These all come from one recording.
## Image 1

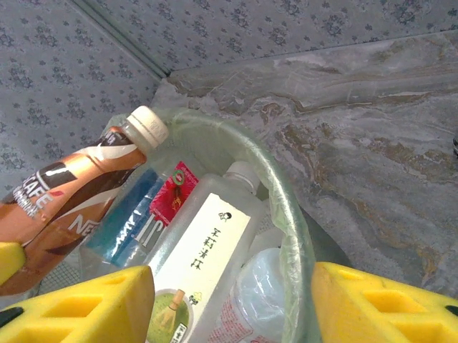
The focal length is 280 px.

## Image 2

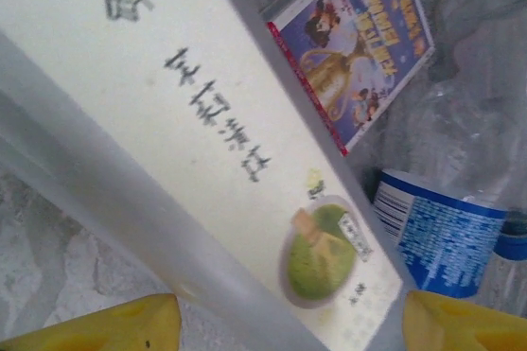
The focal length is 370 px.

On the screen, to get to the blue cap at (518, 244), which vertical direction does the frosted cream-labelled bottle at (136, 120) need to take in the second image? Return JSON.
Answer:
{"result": "down"}
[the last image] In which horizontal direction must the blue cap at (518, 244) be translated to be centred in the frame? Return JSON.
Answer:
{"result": "left"}
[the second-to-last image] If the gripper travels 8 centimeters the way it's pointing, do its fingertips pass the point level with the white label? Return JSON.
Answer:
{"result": true}
